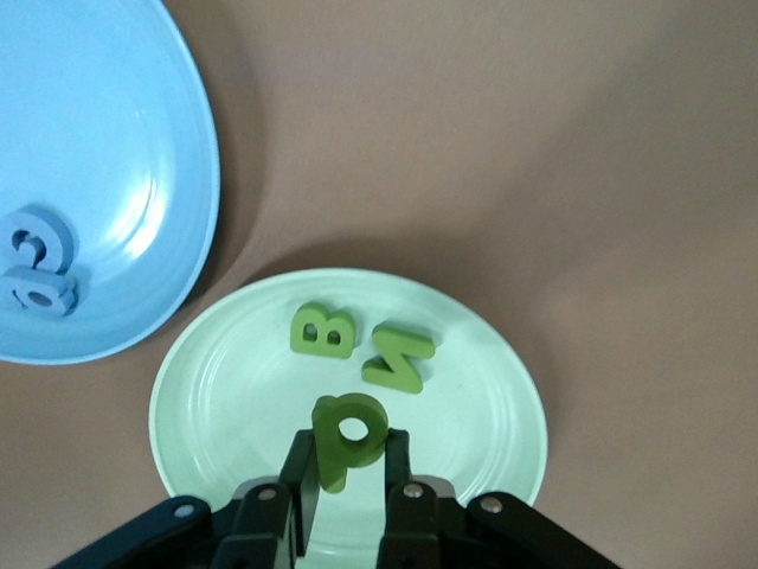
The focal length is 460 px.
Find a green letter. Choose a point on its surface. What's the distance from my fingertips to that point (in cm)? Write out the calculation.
Where the fingertips would meet: at (351, 453), depth ≈ 16.4 cm
Green letter: at (320, 332), depth ≈ 22.0 cm
Ahead = object depth − fingertip depth = 22.0 − 16.4 = 5.6 cm
Right of the fingertips ≈ -1.9 cm
Down from the fingertips ≈ -3.8 cm
Total distance = √(ahead² + right² + down²) = √(5.6² + (-1.9)² + (-3.8)²) = 7.0 cm
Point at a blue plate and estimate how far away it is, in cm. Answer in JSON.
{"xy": [109, 147], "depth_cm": 20.5}
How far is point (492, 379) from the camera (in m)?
0.228
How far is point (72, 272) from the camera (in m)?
0.225
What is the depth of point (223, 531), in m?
0.108
